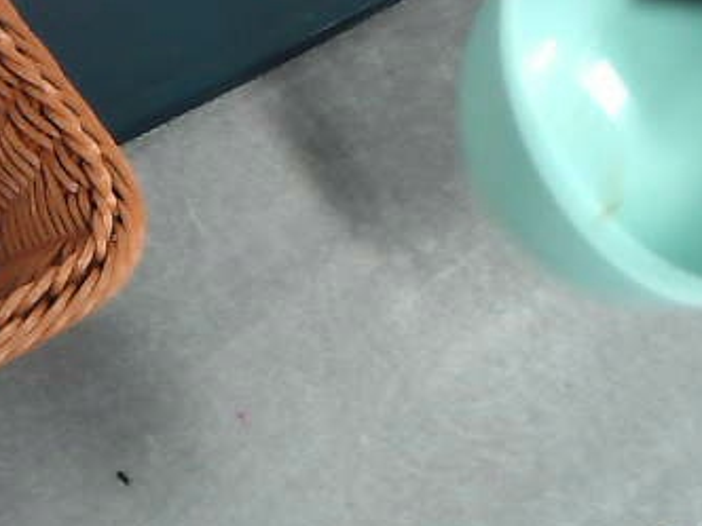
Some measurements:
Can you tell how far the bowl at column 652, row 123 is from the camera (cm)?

Relative to the camera, the bowl at column 652, row 123 sits at a depth of 34.7 centimeters.

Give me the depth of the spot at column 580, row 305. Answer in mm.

Relative to the camera, the spot at column 580, row 305 sits at a depth of 390 millimeters.

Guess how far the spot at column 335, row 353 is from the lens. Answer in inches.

Seen from the camera, the spot at column 335, row 353 lies at a depth of 13.7 inches.

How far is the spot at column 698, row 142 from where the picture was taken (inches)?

From where the picture was taken, the spot at column 698, row 142 is about 13.3 inches away.

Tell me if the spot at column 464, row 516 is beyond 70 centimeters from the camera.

Nope

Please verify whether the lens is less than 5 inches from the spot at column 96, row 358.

Nope

